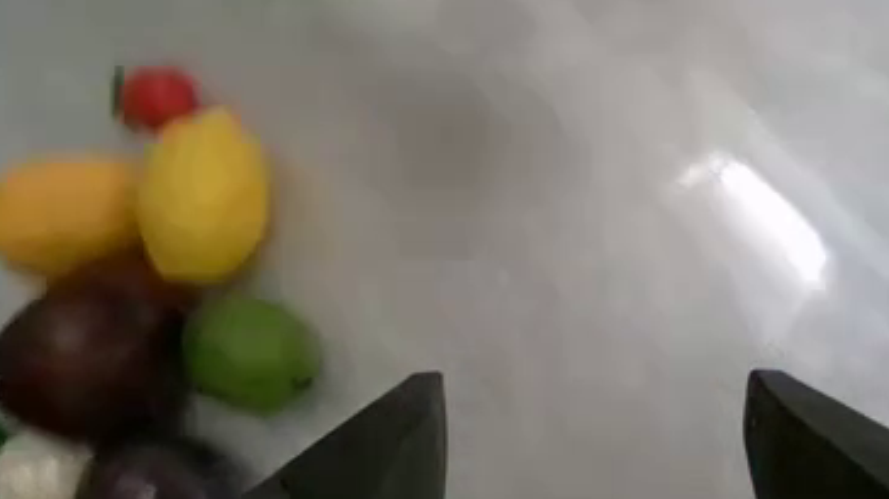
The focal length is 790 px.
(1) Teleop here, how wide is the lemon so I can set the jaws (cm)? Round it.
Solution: around 5cm
